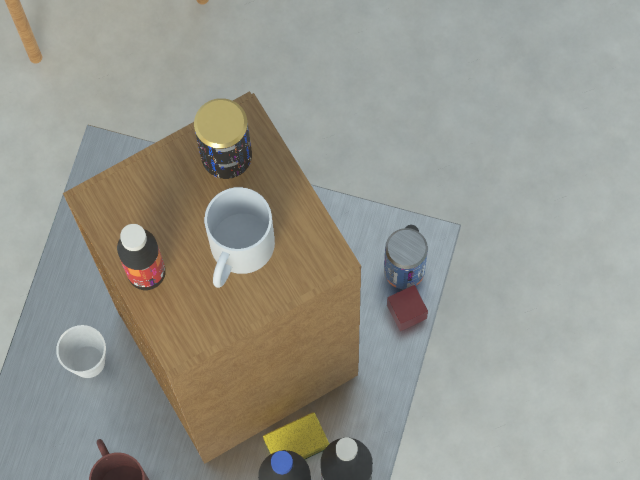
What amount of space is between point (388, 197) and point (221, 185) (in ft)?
4.751

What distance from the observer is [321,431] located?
2776 millimetres

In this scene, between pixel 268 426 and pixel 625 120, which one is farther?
pixel 625 120

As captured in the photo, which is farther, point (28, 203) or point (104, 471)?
point (28, 203)

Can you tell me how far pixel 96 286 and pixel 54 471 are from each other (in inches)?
11.97

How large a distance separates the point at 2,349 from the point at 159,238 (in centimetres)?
144.4

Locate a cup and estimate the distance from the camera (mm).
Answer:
[82, 351], 2845 mm

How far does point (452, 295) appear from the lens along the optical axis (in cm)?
367.2

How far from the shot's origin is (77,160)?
2.947m

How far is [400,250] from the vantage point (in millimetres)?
2765

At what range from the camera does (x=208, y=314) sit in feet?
7.425

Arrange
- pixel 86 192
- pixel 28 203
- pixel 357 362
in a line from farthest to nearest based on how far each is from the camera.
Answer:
pixel 28 203 > pixel 357 362 > pixel 86 192

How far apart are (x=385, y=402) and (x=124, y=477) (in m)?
0.423

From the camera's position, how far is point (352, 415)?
2.812 meters

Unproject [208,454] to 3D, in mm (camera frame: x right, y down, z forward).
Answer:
(-171, 328, 2748)

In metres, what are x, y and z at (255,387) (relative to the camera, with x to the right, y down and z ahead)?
(-0.091, 0.208, 2.529)

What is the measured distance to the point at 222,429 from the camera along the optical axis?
8.691 ft

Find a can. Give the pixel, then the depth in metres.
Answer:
[223, 138], 2.204 metres

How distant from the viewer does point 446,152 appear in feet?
12.355
